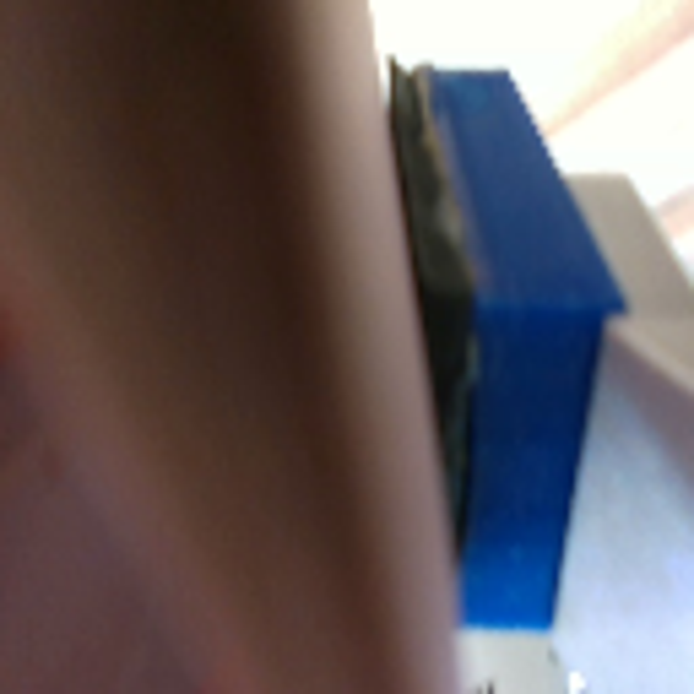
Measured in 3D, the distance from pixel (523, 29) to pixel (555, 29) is one inch.
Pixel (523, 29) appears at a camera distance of seventeen inches.
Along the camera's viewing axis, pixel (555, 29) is seventeen inches out.
